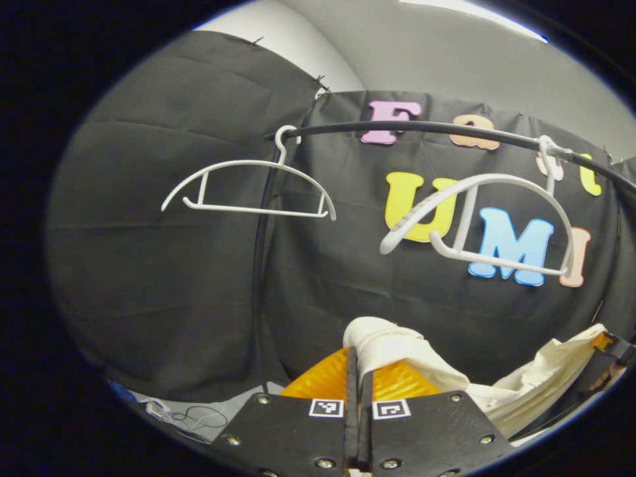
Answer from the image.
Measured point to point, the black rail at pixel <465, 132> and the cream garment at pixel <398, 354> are 12.3 inches apart.
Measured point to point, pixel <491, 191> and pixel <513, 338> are 29.2 inches apart.
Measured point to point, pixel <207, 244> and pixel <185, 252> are 4.3 inches apart.
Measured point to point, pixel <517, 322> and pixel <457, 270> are 16.0 inches apart.
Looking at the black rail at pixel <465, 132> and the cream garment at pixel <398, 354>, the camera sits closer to the cream garment.
